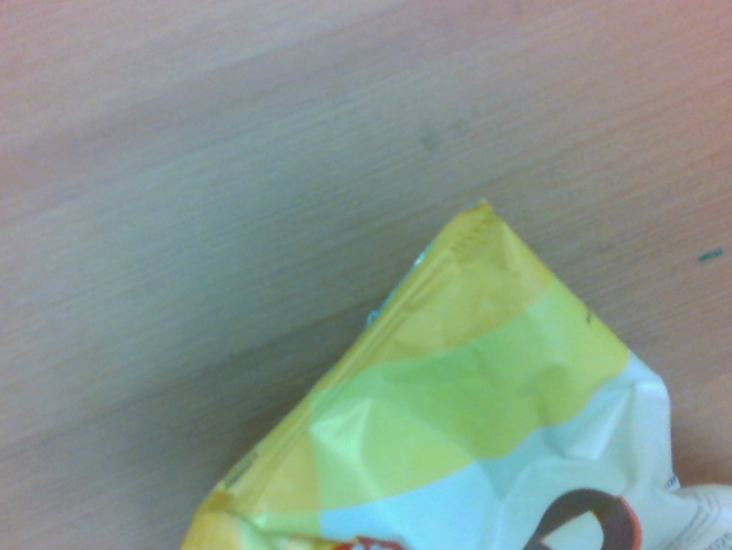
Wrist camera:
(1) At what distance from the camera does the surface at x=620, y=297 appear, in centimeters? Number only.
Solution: 18.4
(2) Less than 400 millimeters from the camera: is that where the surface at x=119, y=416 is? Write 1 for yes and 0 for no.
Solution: 1
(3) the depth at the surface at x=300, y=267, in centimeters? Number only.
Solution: 17.8
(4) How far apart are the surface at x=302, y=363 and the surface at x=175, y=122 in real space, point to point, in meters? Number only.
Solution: 0.052
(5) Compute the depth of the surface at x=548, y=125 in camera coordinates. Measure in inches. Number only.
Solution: 7.3
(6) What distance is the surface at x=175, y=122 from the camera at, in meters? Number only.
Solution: 0.177
